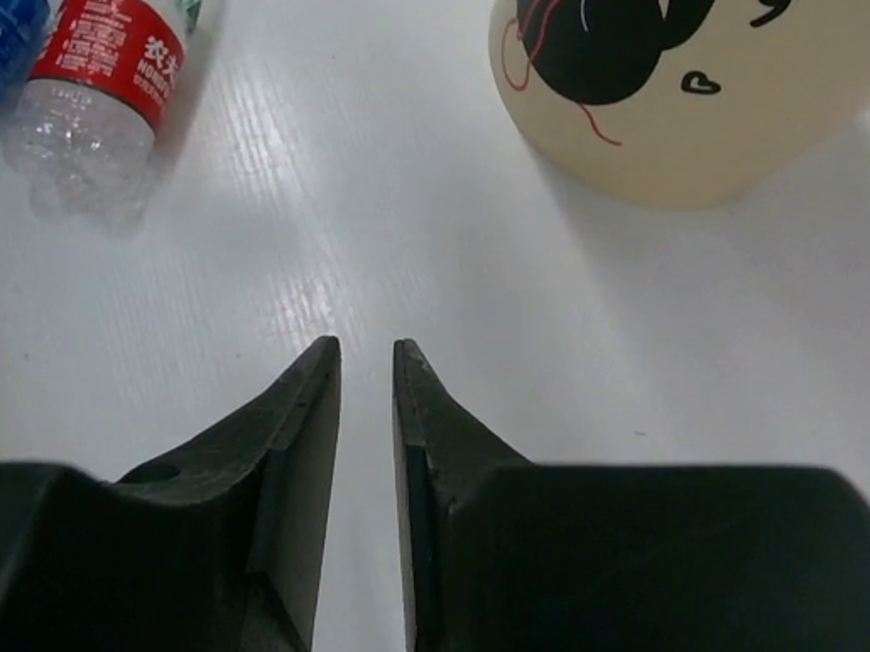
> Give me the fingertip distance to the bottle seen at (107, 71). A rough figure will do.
approx 9 inches
